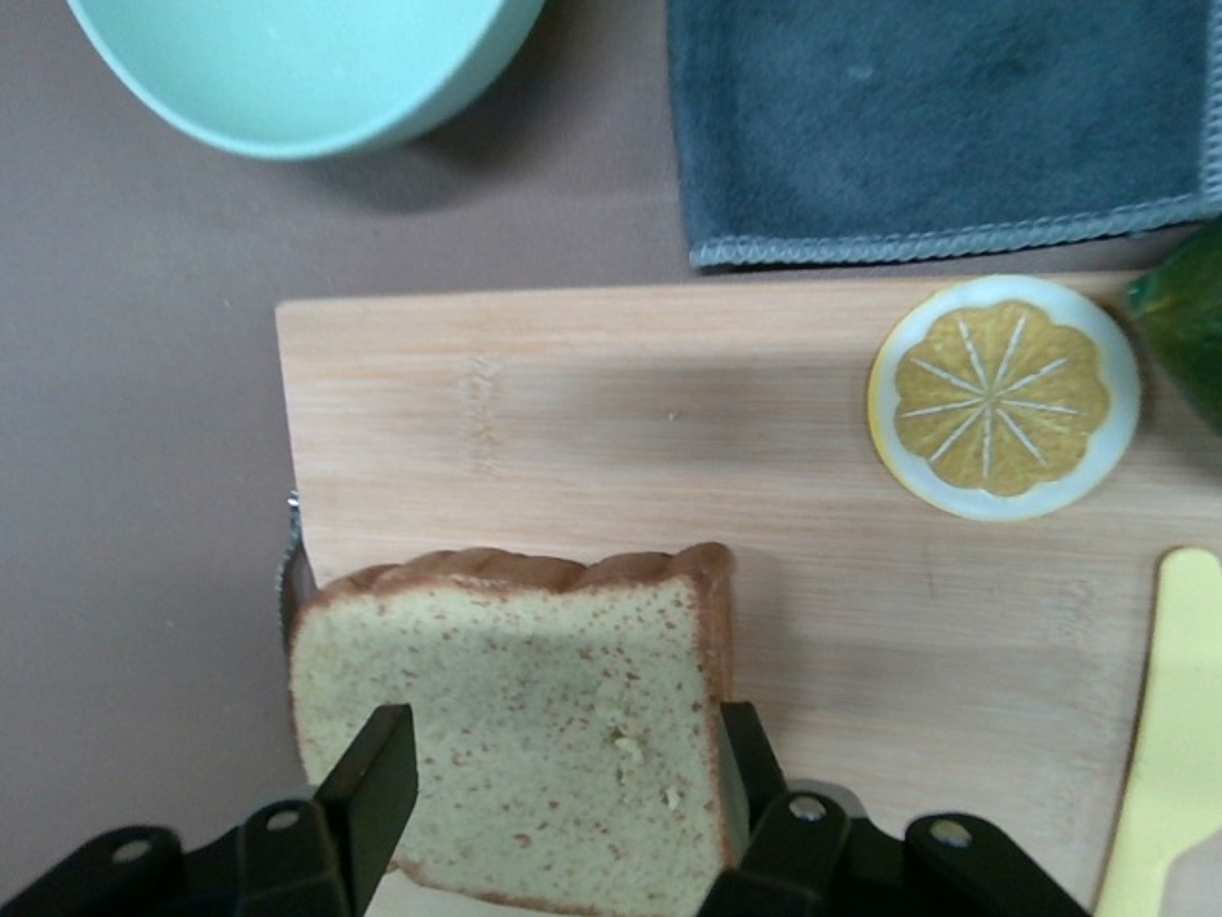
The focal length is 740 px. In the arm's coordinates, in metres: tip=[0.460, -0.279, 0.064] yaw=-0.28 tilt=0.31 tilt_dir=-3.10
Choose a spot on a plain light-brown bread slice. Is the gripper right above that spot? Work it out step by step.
Plain light-brown bread slice: pixel (562, 682)
Spot straight below the gripper: (619, 647)
Gap right in the picture: about -0.017 m
Gap up in the picture: about -0.013 m
Picture right, in the arm's axes = (cos(yaw), sin(yaw)) = (cos(-0.28), sin(-0.28)) = (0.961, -0.276)
Picture up, in the arm's axes = (-sin(yaw), cos(yaw)) = (0.276, 0.961)
Move = gap right * picture right + gap up * picture up = -0.017 * (0.961, -0.276) + (-0.013) * (0.276, 0.961) = (-0.020, -0.008) m
New position = tip + move = (0.460, -0.279) + (-0.020, -0.008) = (0.440, -0.287) m
Distance to move = sqrt((-0.020)^2 + (-0.008)^2) = 0.022 m
Lined up (within 0.02 m)? 0.022 >= 0.02, so no
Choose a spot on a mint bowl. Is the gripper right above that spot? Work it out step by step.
Mint bowl: pixel (260, 77)
Spot straight below the gripper: (619, 647)
Gap right in the picture: about -0.100 m
Gap up in the picture: about 0.154 m
Picture right, in the arm's axes = (cos(yaw), sin(yaw)) = (cos(-0.28), sin(-0.28)) = (0.961, -0.276)
Picture up, in the arm's axes = (-sin(yaw), cos(yaw)) = (0.276, 0.961)
Move = gap right * picture right + gap up * picture up = -0.100 * (0.961, -0.276) + 0.154 * (0.276, 0.961) = (-0.054, 0.176) m
New position = tip + move = (0.460, -0.279) + (-0.054, 0.176) = (0.406, -0.103) m
Distance to move = sqrt((-0.054)^2 + 0.176^2) = 0.184 m
Lined up (within 0.02 m)? 0.184 >= 0.02, so no
